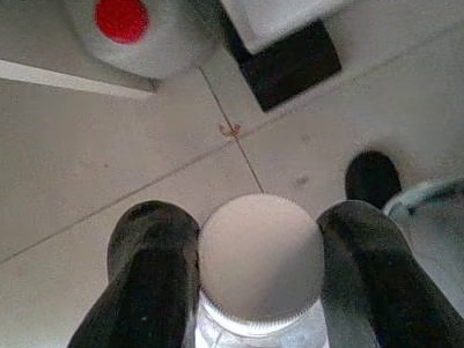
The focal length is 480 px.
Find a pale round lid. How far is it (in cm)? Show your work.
Pixel: (262, 258)
Endpoints: (261, 194), (261, 321)
Size in the image = 321 − 194 = 127 px
Real size ≈ 2.7 cm
Depth = focal length × real size / size in the image = 480 × 2.7 / 127 = 10.2 cm
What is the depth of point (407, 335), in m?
0.062
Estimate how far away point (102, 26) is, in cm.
43.2
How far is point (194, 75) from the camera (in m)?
0.660
